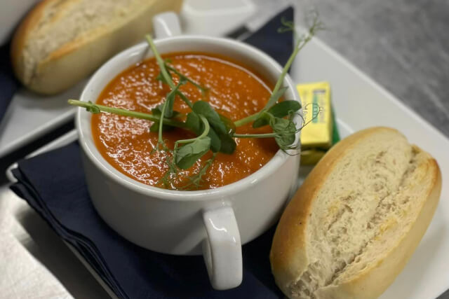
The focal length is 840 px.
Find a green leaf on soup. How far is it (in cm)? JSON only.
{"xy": [277, 112], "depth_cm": 43.1}
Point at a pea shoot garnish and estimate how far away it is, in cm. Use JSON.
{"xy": [211, 120], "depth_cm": 41.6}
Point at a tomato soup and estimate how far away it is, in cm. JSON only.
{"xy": [152, 92], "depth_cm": 46.0}
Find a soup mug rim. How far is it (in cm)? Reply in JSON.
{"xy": [176, 192], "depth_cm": 40.0}
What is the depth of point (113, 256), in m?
0.442
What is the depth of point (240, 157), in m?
0.424
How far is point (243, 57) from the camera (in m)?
0.474
